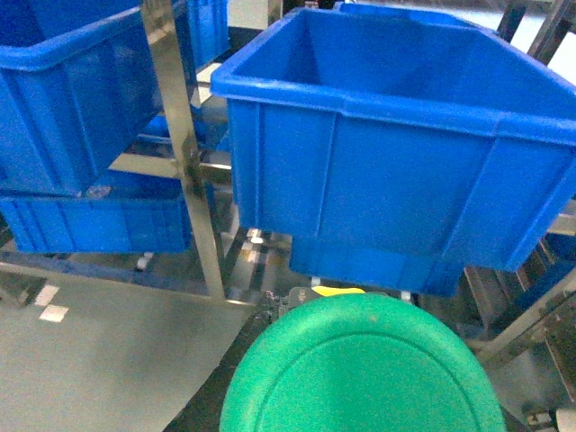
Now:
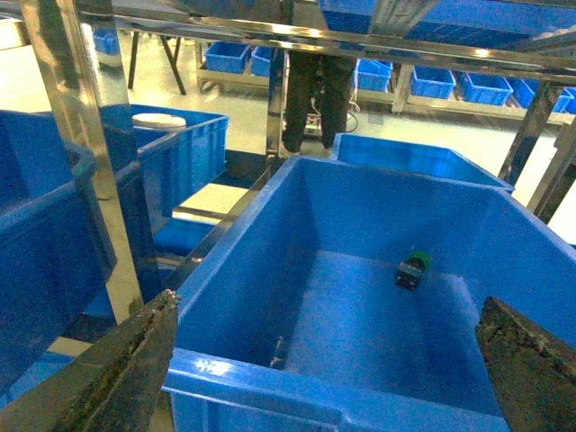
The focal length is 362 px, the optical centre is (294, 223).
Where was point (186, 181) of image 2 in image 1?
[197, 49]
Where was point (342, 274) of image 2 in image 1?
hidden
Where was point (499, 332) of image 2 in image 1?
on the gripper
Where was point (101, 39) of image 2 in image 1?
out of view
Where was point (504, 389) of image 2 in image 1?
on the gripper
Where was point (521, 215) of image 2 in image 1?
[495, 45]
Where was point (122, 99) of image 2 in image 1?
out of view
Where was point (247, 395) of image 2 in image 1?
[282, 93]
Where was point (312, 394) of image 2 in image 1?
[324, 91]
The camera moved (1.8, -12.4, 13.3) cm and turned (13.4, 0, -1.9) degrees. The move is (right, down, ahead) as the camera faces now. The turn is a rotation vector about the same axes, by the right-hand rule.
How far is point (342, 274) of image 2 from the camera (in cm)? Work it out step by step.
Same point in image 1: hidden, so can't triangulate
Depth by eye ≈ 60.3 cm
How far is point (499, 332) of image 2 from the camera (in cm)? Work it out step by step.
Same point in image 1: it moves with the camera, so can't triangulate
Depth by eye ≈ 9.0 cm
